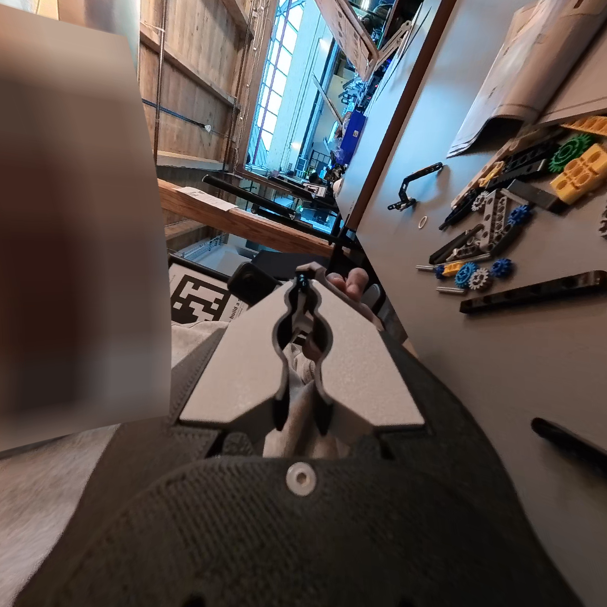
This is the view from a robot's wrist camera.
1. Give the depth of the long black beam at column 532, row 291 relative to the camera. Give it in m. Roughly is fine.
0.14
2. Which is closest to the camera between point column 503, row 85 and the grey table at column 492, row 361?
grey table at column 492, row 361
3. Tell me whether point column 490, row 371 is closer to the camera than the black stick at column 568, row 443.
No.
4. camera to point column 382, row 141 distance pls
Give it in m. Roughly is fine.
0.70
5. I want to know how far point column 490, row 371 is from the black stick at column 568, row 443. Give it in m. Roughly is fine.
0.06
